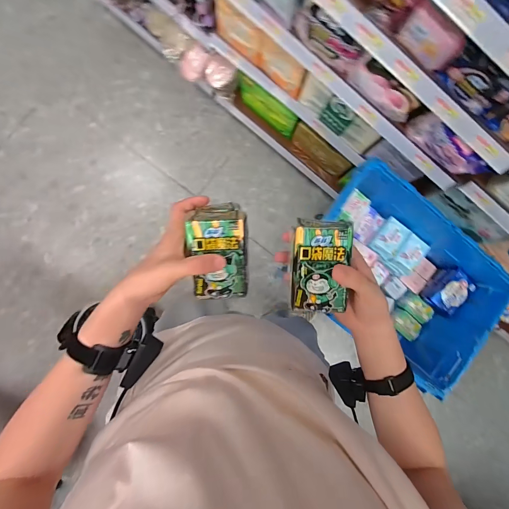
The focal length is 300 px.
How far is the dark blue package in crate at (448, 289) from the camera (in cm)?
101.2
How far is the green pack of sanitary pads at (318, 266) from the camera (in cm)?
35.8
